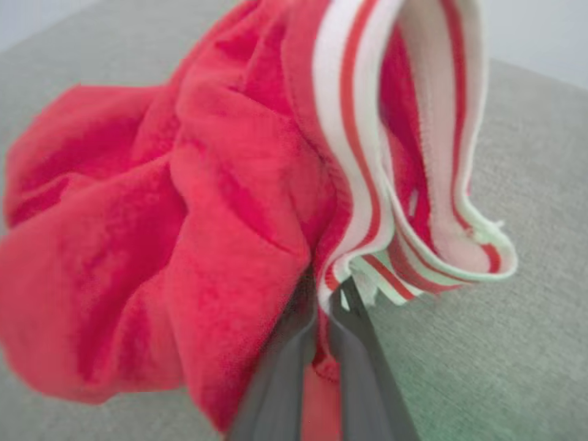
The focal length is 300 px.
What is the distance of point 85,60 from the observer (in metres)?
0.282

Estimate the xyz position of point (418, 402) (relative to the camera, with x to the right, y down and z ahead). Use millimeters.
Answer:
(47, 70, 111)

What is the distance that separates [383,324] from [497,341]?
0.151 feet

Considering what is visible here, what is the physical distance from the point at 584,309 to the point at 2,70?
0.481 meters

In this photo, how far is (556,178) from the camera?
6.09 inches

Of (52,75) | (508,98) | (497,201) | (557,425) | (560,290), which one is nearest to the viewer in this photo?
(557,425)

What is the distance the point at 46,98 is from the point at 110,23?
0.125m

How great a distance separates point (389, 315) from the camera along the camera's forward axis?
0.417 ft

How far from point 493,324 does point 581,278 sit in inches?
1.95

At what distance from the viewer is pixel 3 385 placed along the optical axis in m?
0.148

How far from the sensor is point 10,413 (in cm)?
14.1

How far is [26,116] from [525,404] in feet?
1.206

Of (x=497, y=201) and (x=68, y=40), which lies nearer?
(x=497, y=201)

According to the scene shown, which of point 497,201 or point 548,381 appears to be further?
point 497,201

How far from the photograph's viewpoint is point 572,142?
6.69 inches

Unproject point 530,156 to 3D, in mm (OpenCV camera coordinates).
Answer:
(138, -37, 165)

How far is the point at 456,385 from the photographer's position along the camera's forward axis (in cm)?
11.2

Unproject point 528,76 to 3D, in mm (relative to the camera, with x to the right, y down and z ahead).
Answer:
(180, -111, 214)

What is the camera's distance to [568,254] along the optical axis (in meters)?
0.131

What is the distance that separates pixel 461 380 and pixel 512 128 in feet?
0.513

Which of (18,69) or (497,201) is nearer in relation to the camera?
(497,201)

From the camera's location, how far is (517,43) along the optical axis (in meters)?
0.319

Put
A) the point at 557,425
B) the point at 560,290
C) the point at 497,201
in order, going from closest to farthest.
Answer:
the point at 557,425
the point at 560,290
the point at 497,201
